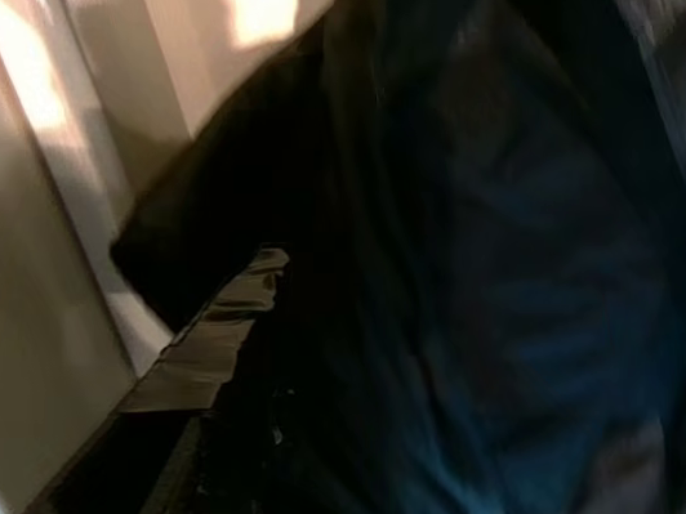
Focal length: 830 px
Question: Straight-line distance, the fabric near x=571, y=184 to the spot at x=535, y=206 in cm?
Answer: 0.7

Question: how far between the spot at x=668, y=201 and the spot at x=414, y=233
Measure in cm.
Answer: 4.6

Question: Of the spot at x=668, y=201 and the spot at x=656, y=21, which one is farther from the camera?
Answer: spot at x=668, y=201

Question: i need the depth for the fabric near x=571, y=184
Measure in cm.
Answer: 14.2

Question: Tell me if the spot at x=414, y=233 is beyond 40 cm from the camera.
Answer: no

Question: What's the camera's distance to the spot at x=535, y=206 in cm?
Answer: 14.4

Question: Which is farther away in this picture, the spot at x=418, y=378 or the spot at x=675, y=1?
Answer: spot at x=418, y=378

